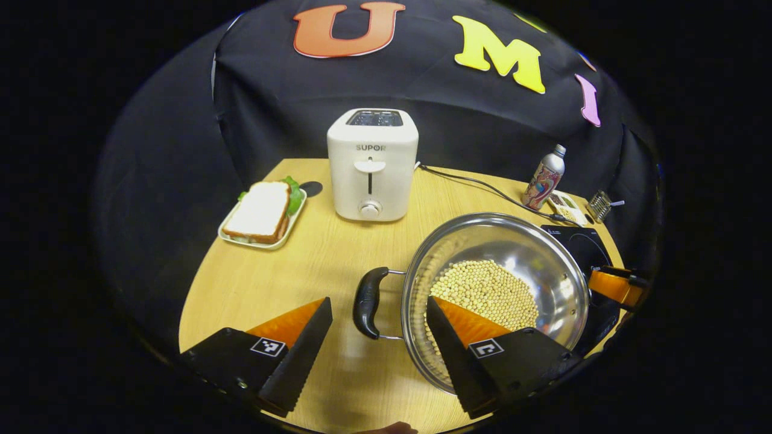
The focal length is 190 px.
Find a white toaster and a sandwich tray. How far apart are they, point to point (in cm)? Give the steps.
White toaster: at (374, 133), depth ~ 20.4 cm
Sandwich tray: at (224, 235), depth ~ 22.0 cm
Offset in the image plane ~ 27.6 cm
Depth offset = 22.0 - 20.4 = 1.6 cm
Total distance = sqrt(offset in the image plane**2 + depth offset**2) = sqrt(27.6**2 + 1.6**2) = 27.6 cm
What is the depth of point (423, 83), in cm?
38.0
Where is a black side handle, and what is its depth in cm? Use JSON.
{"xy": [368, 290], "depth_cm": 14.2}
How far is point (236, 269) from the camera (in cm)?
20.4
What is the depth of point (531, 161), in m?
0.53
